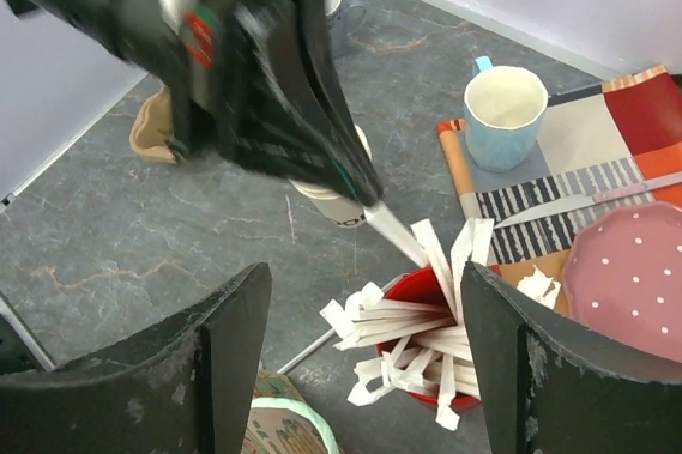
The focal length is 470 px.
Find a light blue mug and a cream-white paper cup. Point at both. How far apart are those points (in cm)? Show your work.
Light blue mug: at (506, 98), depth ≈ 53.0 cm
Cream-white paper cup: at (345, 213), depth ≈ 52.4 cm
Offset in the image plane ≈ 22.3 cm
Depth offset = 53.0 - 52.4 = 0.6 cm
Total distance = √(offset in the image plane² + depth offset²) = √(22.3² + 0.6²) = 22.3 cm
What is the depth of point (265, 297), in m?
0.147
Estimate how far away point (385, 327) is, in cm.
34.4
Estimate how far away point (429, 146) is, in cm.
60.6
